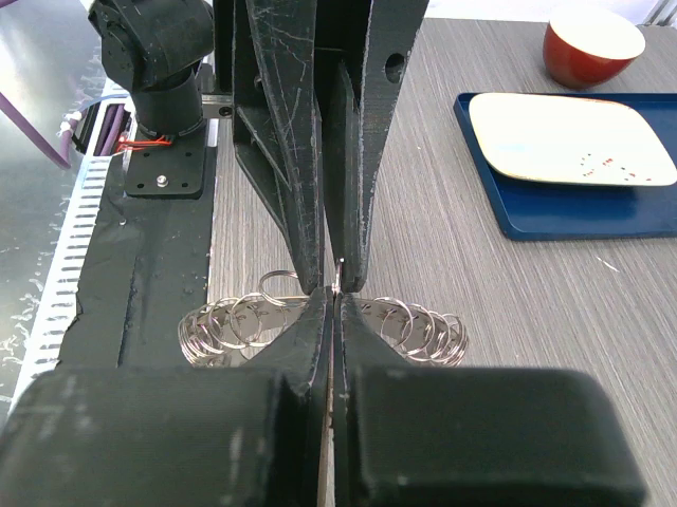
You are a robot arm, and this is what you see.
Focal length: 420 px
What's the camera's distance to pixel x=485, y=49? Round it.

57cm

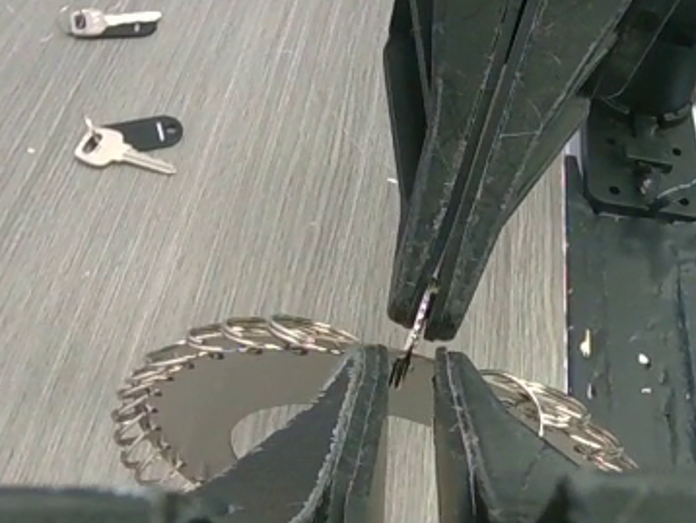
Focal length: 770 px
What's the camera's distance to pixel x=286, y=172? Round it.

42cm

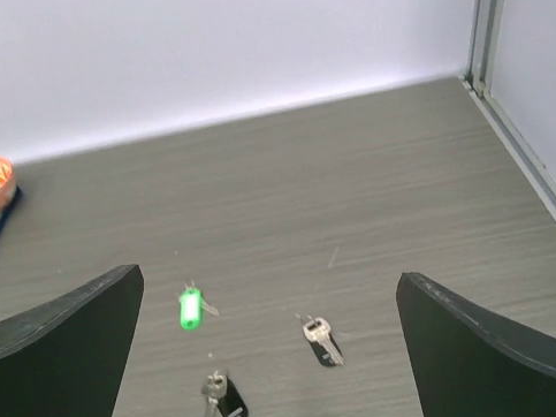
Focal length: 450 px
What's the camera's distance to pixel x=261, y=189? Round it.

59cm

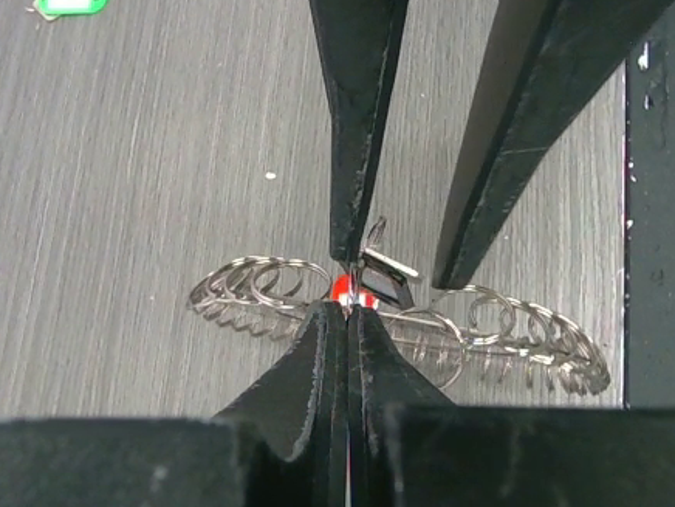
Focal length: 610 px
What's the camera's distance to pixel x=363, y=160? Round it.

11cm

